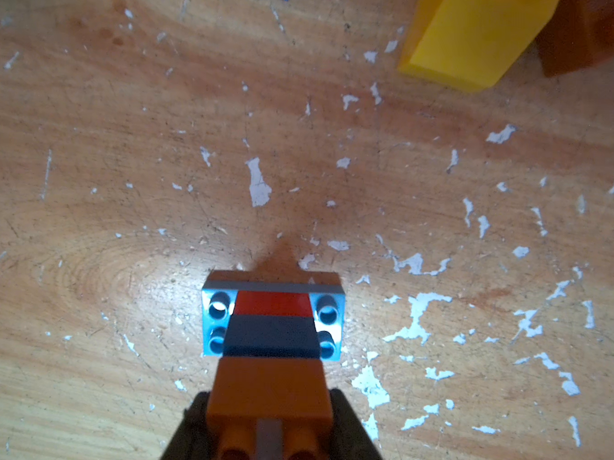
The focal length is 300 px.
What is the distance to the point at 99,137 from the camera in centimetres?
12.0

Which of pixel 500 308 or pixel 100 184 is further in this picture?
pixel 500 308

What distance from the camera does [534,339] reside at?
0.16 metres

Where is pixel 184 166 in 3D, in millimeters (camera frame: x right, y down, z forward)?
(-53, -25, 126)

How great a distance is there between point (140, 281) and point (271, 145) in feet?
0.28

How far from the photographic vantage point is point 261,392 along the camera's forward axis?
8.0 centimetres

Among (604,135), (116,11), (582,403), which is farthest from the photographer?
(582,403)

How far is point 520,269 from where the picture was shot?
0.15 m

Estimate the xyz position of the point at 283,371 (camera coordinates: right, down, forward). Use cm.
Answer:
(-0.7, 3.8, 8.7)

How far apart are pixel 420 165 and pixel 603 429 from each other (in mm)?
165

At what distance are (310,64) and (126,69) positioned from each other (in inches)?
2.92

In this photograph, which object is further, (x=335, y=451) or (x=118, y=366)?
(x=118, y=366)

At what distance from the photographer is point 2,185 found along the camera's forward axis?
0.393ft

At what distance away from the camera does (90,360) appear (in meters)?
0.14

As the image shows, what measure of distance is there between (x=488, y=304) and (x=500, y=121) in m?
0.08

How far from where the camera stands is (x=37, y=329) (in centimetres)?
13.6

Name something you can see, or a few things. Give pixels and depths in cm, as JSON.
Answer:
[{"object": "light blue plate", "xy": [216, 317], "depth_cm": 13.1}]

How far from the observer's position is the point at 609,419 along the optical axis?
0.576 ft
